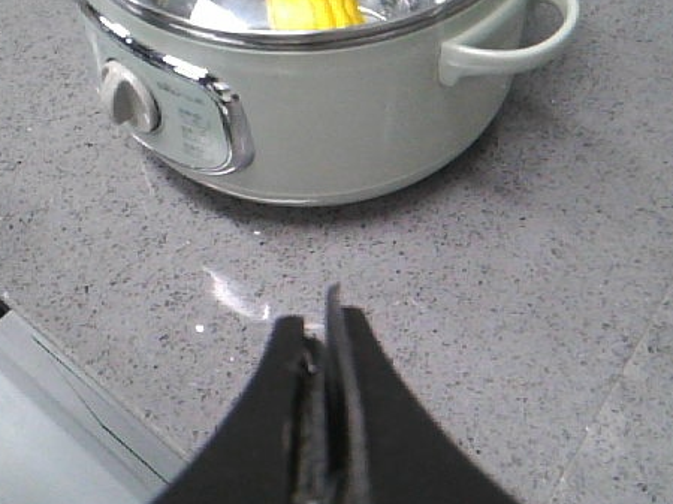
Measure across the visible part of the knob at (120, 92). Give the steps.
Actual span: about 4.1 cm
Endpoints: (102, 69), (150, 130)
Span in pixels = sqrt((150 - 102)^2 + (130 - 69)^2) = 78 px
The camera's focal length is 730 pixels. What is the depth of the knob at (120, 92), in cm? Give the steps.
Depth = focal length * actual span / span in pixels = 730 * 4.1 / 78 = 38.4 cm
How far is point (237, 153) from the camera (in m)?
0.353
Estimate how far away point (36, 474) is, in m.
1.140
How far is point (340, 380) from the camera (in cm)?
9.3
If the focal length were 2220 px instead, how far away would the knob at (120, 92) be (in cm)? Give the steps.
Depth = focal length * actual span / span in pixels = 2220 * 4.1 / 78 = 116.7 cm
